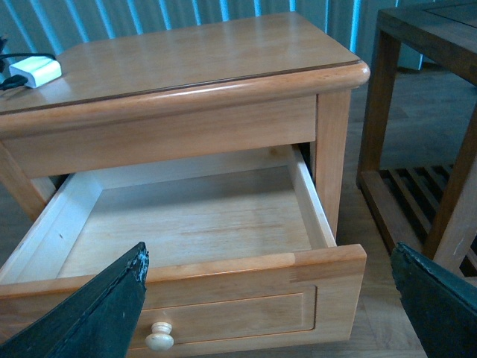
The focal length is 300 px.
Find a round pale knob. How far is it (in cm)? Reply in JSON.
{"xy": [159, 337], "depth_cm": 26.0}
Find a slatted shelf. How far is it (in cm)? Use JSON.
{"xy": [399, 206], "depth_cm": 73.1}
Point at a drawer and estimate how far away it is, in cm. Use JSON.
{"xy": [186, 223], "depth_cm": 43.3}
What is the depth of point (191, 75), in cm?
33.5
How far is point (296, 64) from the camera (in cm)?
31.8
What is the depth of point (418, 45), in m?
0.48
